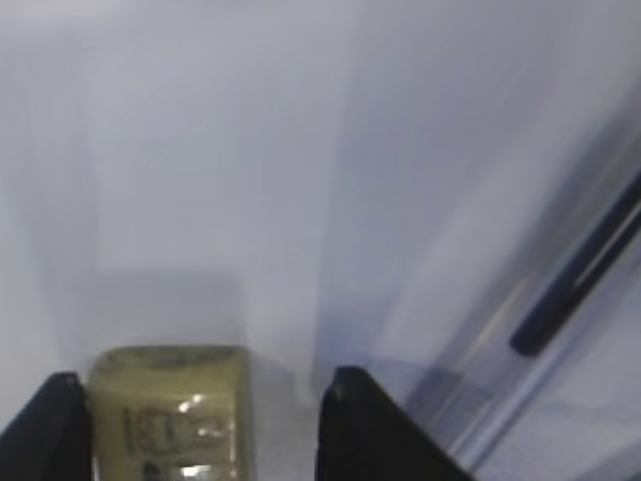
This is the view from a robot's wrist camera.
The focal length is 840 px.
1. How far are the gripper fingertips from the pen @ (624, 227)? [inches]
It measures 2.4 inches.
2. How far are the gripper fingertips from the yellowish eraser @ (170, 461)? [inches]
It measures 0.4 inches.
